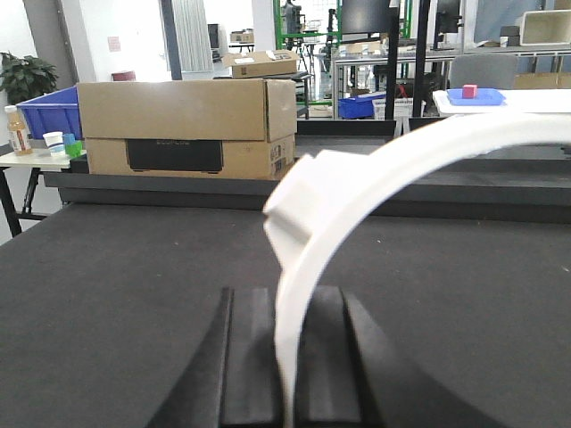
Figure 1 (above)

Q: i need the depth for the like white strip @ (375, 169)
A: Roughly 85 mm.
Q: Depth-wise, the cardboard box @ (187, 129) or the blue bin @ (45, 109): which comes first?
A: The cardboard box is closer to the camera.
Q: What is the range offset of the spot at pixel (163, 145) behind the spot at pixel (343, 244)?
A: The spot at pixel (163, 145) sits 188 mm further back.
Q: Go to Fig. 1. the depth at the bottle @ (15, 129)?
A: I'd estimate 1700 mm.
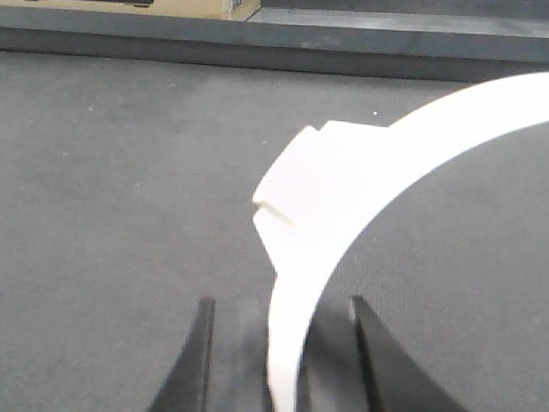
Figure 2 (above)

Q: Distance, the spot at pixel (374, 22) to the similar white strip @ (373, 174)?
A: Close to 976 mm.
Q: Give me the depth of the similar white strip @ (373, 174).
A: The depth is 115 mm.
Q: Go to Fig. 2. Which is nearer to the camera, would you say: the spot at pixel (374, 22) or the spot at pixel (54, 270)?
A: The spot at pixel (54, 270) is the nearer one.
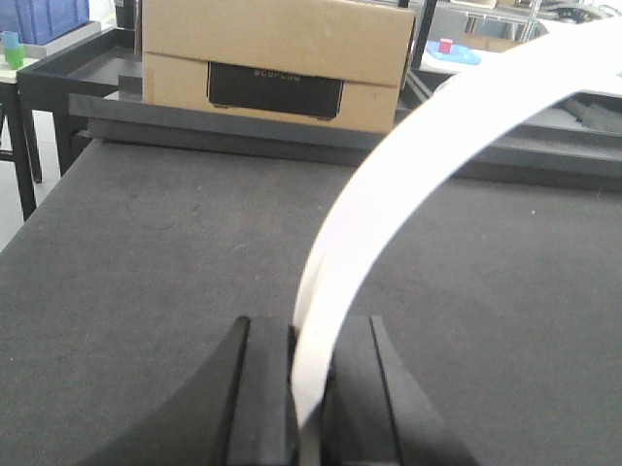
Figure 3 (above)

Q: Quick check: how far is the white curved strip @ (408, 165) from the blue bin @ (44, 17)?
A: approx 1589 mm
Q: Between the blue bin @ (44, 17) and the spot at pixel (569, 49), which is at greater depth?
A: The blue bin @ (44, 17) is farther.
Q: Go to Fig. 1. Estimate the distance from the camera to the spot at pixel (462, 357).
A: The depth is 565 mm.
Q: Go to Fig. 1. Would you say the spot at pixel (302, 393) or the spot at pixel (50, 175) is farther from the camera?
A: I think the spot at pixel (50, 175).
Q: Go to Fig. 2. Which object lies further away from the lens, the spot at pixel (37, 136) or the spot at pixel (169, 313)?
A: That's the spot at pixel (37, 136).
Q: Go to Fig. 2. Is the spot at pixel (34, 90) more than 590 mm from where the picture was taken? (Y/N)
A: Y.
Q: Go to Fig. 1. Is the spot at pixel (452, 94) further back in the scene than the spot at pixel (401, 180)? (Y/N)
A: Y.
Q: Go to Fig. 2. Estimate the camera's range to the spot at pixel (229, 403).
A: Roughly 83 mm from the viewpoint.
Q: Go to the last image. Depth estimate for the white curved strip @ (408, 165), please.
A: I'd say 87 mm.
